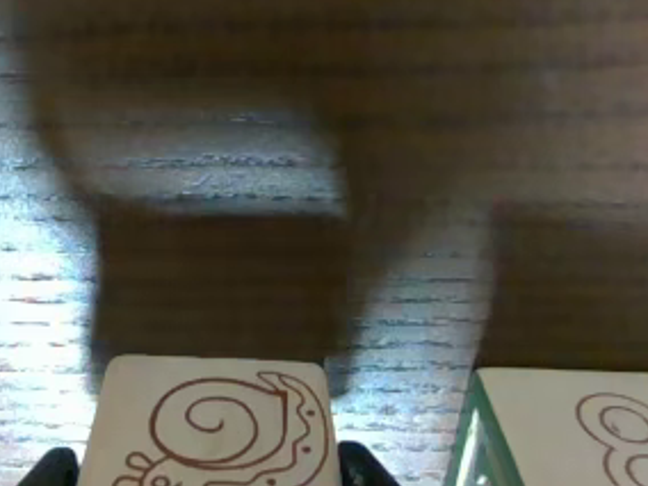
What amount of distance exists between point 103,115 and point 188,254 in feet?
0.067

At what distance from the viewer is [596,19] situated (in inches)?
3.22

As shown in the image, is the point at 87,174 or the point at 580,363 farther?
the point at 580,363

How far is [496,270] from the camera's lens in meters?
0.096

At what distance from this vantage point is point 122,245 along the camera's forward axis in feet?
0.294

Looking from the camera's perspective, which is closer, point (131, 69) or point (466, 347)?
point (131, 69)

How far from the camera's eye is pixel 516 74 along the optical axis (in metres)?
0.084

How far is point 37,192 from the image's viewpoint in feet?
0.278

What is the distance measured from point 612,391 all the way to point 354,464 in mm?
36

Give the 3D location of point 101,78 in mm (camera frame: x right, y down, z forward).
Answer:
(-25, -18, 79)

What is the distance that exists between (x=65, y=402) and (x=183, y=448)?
0.027m

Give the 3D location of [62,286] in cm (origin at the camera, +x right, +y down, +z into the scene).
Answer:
(-3.4, 0.6, 9.2)

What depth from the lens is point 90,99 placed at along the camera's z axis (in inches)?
3.14

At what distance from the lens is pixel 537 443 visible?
9.2 centimetres

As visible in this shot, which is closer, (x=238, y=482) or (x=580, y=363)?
(x=238, y=482)

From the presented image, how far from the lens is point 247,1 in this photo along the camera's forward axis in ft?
0.252

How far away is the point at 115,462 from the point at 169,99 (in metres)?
0.041

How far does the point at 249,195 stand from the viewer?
88 mm

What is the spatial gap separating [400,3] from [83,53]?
0.034 metres

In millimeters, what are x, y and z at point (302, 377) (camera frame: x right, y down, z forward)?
(-3, 17, 97)

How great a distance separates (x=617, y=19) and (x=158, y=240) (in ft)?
0.182
